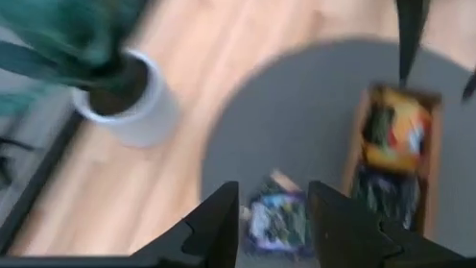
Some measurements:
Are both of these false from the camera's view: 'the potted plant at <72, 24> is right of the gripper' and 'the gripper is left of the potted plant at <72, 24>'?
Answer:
Yes
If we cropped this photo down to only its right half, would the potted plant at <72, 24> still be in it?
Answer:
No
